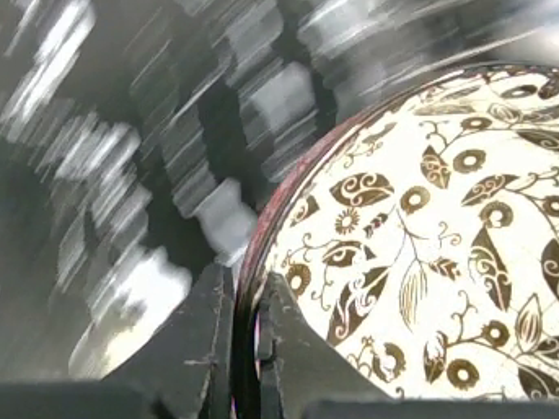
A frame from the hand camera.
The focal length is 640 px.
Input: Is the point at 494,141 further back in the scene than the point at 193,186?
Output: No.
Input: Is the point at 497,370 further back in the scene than the point at 551,25?
Output: No.
Input: Is the point at 316,379 further back in the scene than the point at 486,312?
Output: No.
Input: What's the depth of the point at 378,154 in this frame? No need to be exact.
Output: 131 mm.
Input: What is the direct line distance between the point at 494,141 and the point at 486,312? No need to be exact.
Output: 40 mm.
Input: Estimate how far the point at 497,370 lies from the point at 316,379 in the physical scene. No need to be exact.
Output: 78 mm.
Input: Say how far the point at 551,25 is from the point at 378,154. No need to be exact.
Output: 196 mm.
